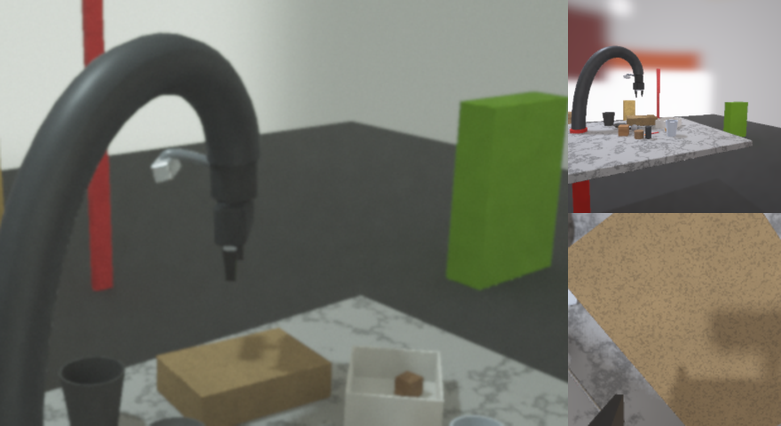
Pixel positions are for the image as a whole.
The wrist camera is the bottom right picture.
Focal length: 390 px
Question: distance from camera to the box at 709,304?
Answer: 28.5 centimeters

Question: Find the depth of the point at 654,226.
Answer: 26.6 centimeters

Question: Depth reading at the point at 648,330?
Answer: 29.3 centimeters

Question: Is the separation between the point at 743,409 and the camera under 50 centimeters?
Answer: yes

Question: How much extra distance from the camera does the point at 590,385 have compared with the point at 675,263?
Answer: 9.9 centimeters

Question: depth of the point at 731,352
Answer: 29.8 centimeters

